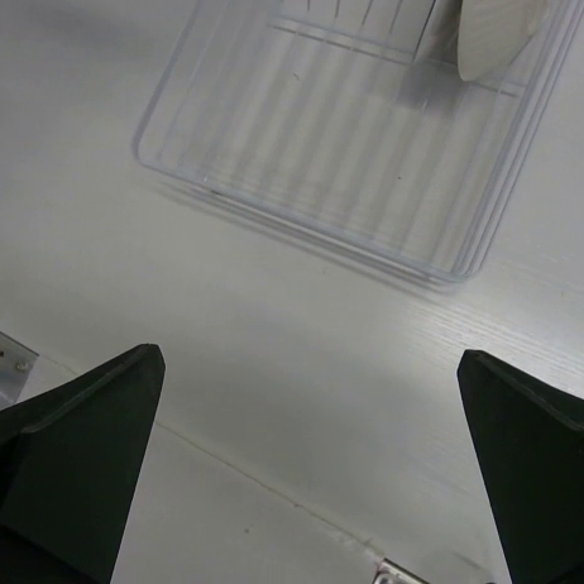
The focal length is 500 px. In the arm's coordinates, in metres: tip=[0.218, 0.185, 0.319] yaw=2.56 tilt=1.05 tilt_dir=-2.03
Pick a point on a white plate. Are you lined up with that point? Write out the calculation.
White plate: at (502, 8)
Going straight down, the gripper lands at: (384, 369)
Offset right in the picture: about 0.101 m
Offset up in the picture: about 0.248 m
Picture right, in the arm's axes = (cos(yaw), sin(yaw)) = (cos(2.56), sin(2.56)) = (-0.836, 0.549)
Picture up, in the arm's axes = (-sin(yaw), cos(yaw)) = (-0.549, -0.836)
Move = offset right * picture right + offset up * picture up = 0.101 * (-0.836, 0.549) + 0.248 * (-0.549, -0.836) = (-0.221, -0.152) m
Target = tip + move = (0.218, 0.185) + (-0.221, -0.152) = (-0.003, 0.033) m
Length of the move = sqrt((-0.221)^2 + (-0.152)^2) = 0.268 m
Lined up (within 0.02 m)? 0.268 >= 0.02, so no
